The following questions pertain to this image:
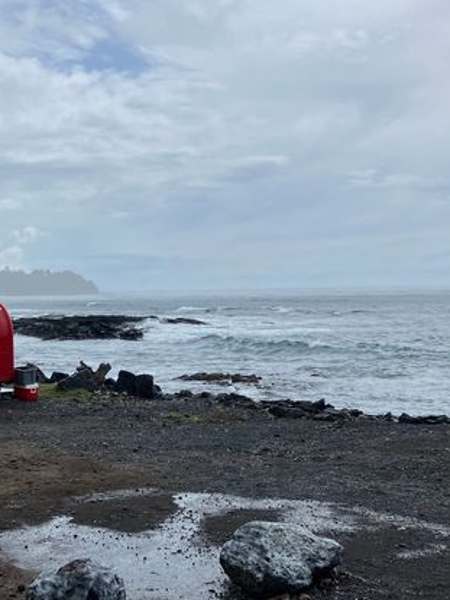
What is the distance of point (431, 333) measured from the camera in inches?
2676

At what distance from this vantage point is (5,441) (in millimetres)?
15334

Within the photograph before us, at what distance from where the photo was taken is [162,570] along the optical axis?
312 inches

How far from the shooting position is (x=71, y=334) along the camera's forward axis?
212ft

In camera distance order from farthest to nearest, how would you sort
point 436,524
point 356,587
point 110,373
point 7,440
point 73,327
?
point 73,327, point 110,373, point 7,440, point 436,524, point 356,587

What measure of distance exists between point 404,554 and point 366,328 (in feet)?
218

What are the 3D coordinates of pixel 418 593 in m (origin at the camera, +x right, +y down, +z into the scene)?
(1.54, 2.35, 7.40)

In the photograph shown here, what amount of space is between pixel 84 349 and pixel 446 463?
134 feet

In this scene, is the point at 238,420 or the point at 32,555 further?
the point at 238,420

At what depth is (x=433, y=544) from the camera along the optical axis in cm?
907

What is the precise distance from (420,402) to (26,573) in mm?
23293

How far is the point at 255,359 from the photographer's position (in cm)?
4619

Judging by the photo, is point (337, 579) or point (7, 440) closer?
point (337, 579)

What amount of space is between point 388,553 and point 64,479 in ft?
16.2

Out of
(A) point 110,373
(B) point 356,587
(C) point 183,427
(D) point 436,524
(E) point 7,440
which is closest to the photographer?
(B) point 356,587

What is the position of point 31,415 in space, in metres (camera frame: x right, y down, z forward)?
(-4.12, 2.46, 19.23)

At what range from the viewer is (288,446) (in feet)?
53.1

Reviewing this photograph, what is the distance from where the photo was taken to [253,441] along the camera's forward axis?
16.6 metres

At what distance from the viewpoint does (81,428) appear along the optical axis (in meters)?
17.5

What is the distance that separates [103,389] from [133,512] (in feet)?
49.3

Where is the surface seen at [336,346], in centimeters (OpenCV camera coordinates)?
(618, 266, 5260)

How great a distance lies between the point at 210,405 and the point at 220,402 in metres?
0.99

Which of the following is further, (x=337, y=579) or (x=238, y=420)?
(x=238, y=420)
